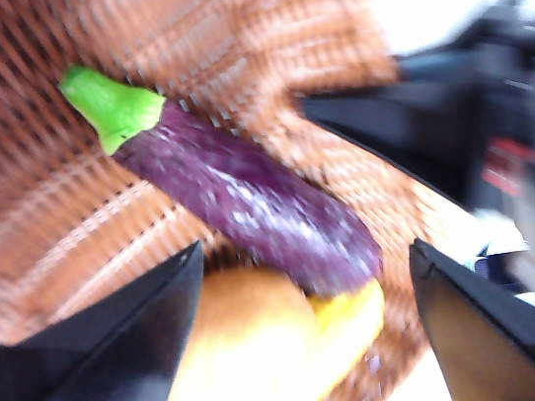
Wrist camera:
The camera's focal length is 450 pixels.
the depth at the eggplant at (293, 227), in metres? 0.20 m or so.
